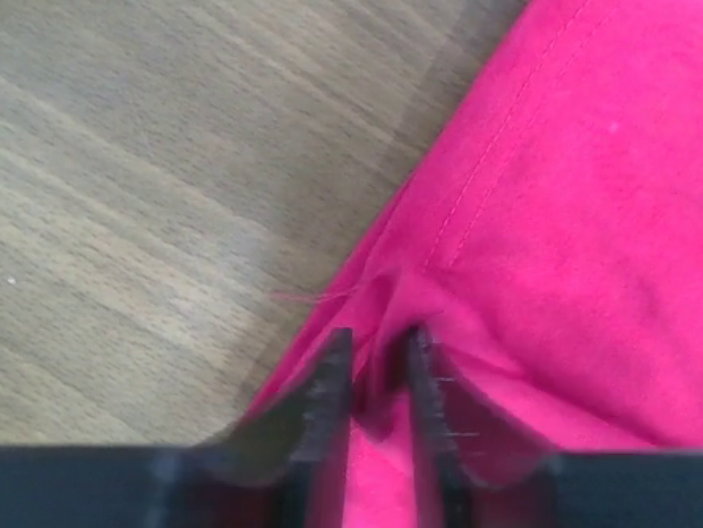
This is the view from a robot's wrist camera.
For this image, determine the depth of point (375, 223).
That's 174 millimeters.
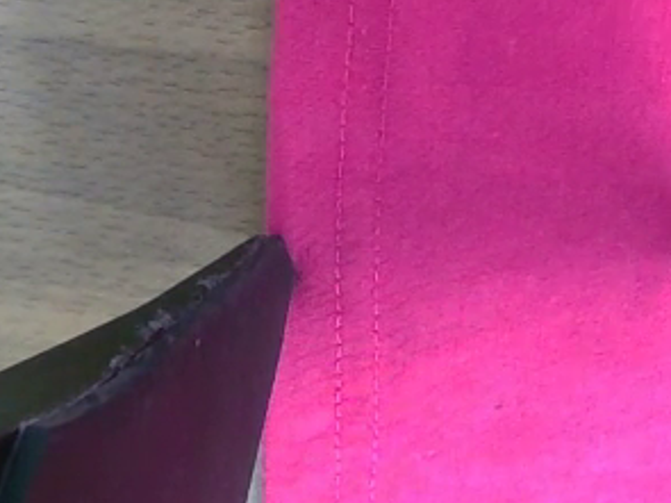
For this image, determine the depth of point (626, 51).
That's 135 millimeters.
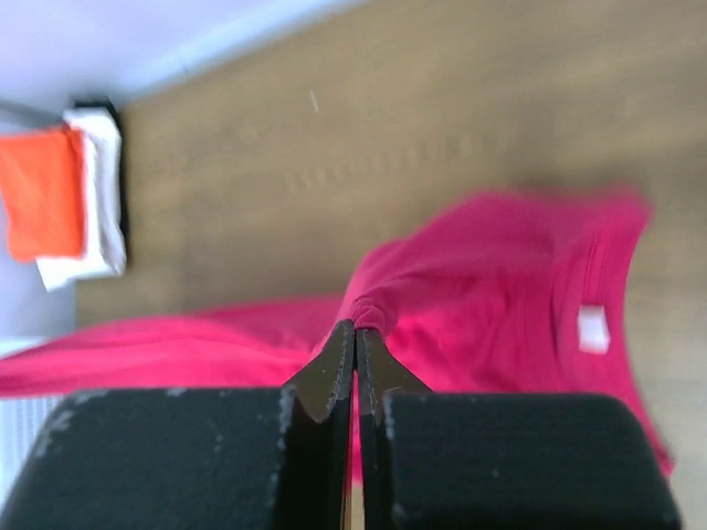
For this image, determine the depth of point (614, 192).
That's 339 millimeters.
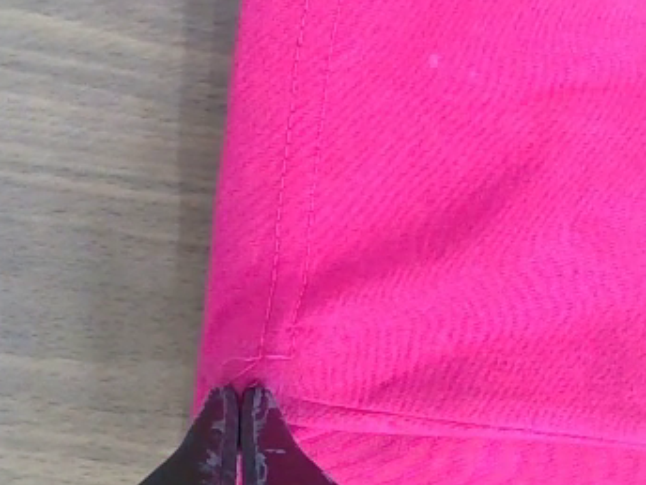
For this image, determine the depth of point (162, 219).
That's 159 millimeters.
